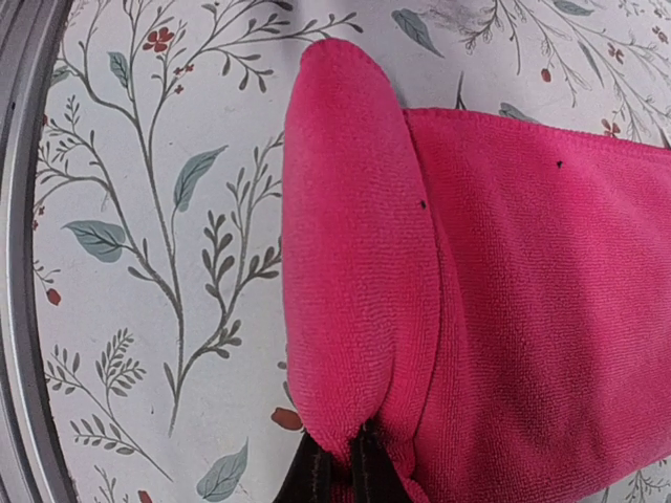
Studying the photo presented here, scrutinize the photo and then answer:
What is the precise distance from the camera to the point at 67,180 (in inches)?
4.69

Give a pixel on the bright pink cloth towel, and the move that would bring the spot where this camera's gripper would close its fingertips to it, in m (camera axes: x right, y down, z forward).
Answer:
(504, 293), offset (0.052, -0.038, 0.011)

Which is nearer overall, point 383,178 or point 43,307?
point 383,178

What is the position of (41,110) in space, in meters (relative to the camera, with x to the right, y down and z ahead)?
(-0.146, -0.068, 0.125)

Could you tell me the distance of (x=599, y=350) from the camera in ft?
0.333

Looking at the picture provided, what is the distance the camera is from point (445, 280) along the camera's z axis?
104 millimetres

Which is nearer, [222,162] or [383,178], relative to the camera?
[383,178]

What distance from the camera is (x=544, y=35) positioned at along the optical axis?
0.447 feet

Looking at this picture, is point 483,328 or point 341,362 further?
point 483,328

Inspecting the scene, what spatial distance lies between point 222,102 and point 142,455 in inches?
5.41

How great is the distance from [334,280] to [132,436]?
0.099 meters

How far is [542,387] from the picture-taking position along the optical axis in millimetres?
98

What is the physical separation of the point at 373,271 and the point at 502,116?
0.088m

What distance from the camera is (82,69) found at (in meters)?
0.129

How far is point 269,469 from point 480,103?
0.158 metres

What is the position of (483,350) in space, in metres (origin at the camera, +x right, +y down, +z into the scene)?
(0.046, 0.032, 0.102)

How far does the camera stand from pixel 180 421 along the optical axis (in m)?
0.106

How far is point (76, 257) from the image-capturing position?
11.4cm
